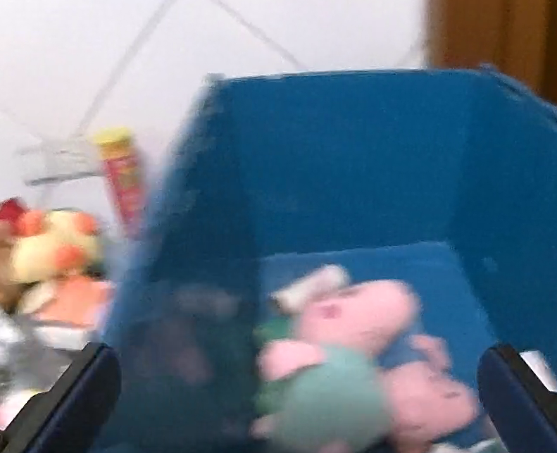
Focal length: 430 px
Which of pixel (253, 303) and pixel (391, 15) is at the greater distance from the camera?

pixel (391, 15)

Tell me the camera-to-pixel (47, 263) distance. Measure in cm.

approximately 55.5 centimetres

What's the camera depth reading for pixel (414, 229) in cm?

approximately 68.9 centimetres

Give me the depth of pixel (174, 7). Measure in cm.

approximately 69.5 centimetres

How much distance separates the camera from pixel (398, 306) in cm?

approximately 39.4 centimetres

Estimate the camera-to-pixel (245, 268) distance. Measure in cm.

approximately 54.4 centimetres

